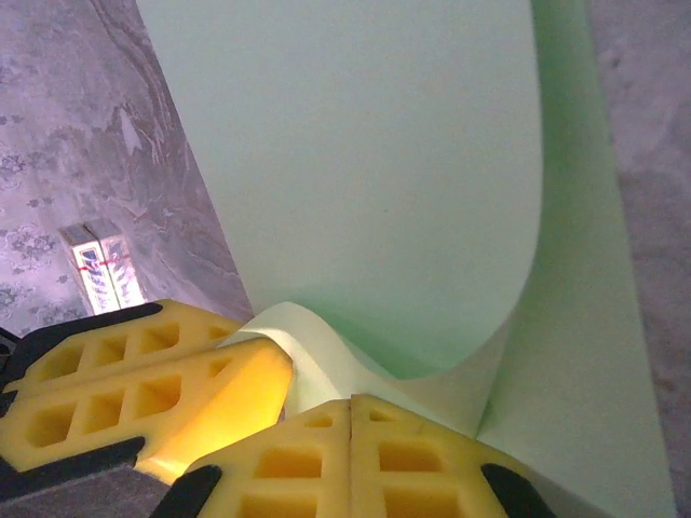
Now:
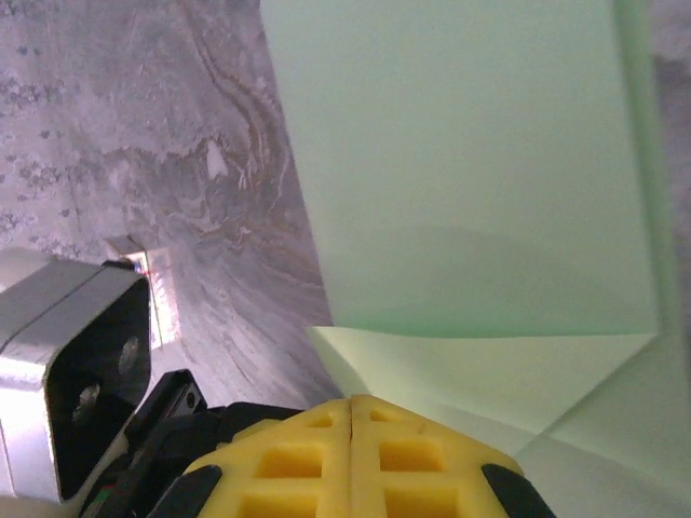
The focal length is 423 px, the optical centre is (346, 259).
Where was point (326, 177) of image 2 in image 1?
[225, 141]
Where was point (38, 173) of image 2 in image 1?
[0, 162]
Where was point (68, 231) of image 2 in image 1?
[39, 222]
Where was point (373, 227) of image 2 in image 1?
[278, 201]
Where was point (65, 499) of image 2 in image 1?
out of view
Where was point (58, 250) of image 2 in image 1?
[31, 243]
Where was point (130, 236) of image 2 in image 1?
[85, 225]
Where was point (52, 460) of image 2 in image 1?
out of view
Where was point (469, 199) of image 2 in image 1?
[374, 154]
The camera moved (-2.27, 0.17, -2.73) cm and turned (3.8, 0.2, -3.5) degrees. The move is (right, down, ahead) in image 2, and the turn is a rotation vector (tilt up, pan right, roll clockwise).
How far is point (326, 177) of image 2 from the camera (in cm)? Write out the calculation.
In image 1: (225, 141)
Lens distortion: small
Without the rotation = (225, 141) rotated by (-3.8, -0.2, 3.5) degrees = (232, 164)
Disparity in x = 232 − 326 = -94 px
Pixels from centre = 232 − 346 = -114 px
Depth = (focal length × move right − pixels from centre × move ahead) / disparity = (423 × (-2.27) − (-114) × (-2.73)) / (-94) = (-960.21 − 311.22) / (-94) = -1271.43 / (-94) = 13.5 cm
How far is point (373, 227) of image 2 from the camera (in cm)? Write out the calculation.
In image 1: (278, 201)
Lens distortion: small
Without the rotation = (278, 201) rotated by (-3.8, -0.2, 3.5) degrees = (280, 225)
Disparity in x = 280 − 373 = -93 px
Pixels from centre = 280 − 346 = -66 px
Depth = (focal length × move right − pixels from centre × move ahead) / disparity = (423 × (-2.27) − (-66) × (-2.73)) / (-93) = (-960.21 − 180.18) / (-93) = -1140.39 / (-93) = 12.3 cm
